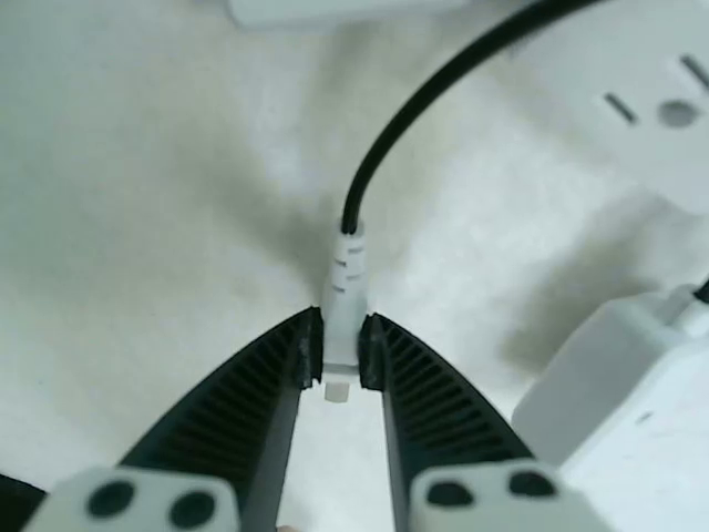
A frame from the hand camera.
**Question:** What's the spatial distance between the spot at (339, 98) and the white outlet socket at (654, 100) (mm)? Roughly is fine.
**Answer:** 54 mm

**Question:** How far off is the white outlet socket at (654, 100) from whoever took this picture (mm)? Roughly is fine.
**Answer:** 74 mm

**Question:** Tell which is farther away: the spot at (117, 111) or the spot at (363, 491).
**Answer:** The spot at (363, 491)

**Question:** What's the range from the camera to the spot at (228, 106) (mm)? Roughly is fine.
**Answer:** 101 mm

**Question:** How far does the spot at (339, 98) lie from the point of view of this shot (mm)? Roughly is fine.
**Answer:** 99 mm

